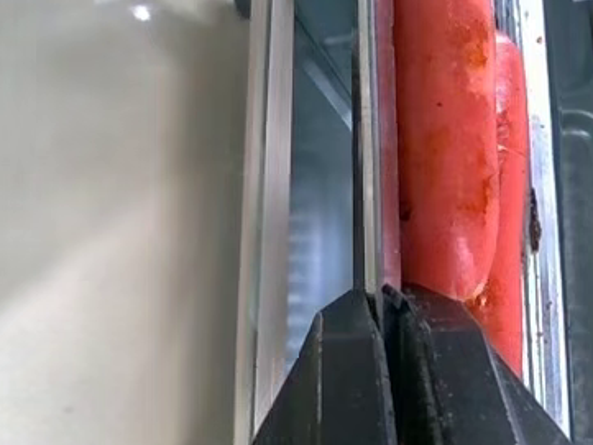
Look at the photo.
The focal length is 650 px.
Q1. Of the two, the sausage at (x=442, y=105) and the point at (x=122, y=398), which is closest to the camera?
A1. sausage at (x=442, y=105)

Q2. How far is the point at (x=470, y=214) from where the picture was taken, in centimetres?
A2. 9.7

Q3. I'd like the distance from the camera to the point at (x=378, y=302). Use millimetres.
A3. 89

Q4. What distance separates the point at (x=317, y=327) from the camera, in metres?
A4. 0.080

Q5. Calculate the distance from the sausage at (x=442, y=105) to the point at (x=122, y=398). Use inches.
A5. 6.6

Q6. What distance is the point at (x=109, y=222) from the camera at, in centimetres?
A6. 23.4

